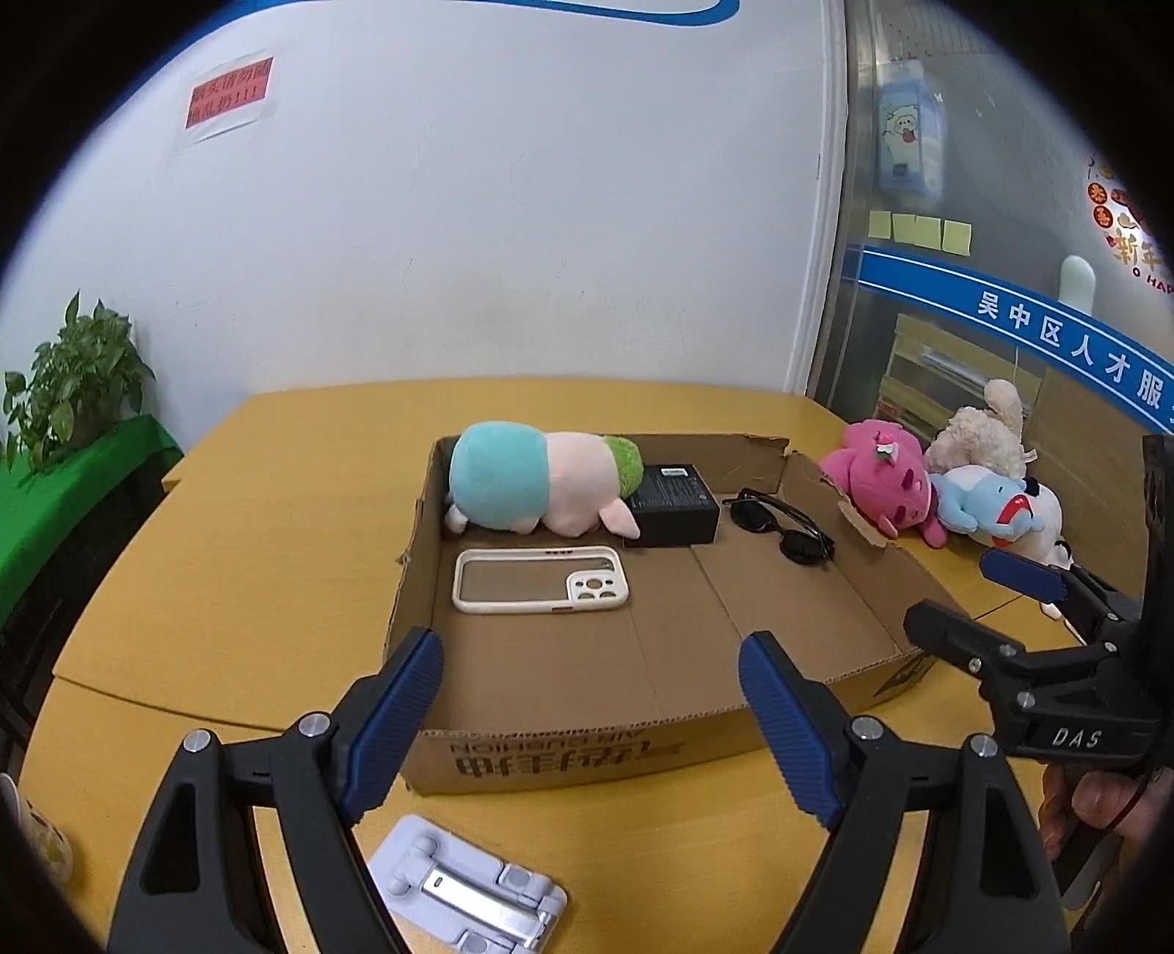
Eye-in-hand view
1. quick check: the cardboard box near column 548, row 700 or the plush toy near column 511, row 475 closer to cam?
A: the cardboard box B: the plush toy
A
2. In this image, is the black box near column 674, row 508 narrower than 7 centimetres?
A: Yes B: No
B
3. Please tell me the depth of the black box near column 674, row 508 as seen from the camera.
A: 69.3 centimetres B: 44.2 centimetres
B
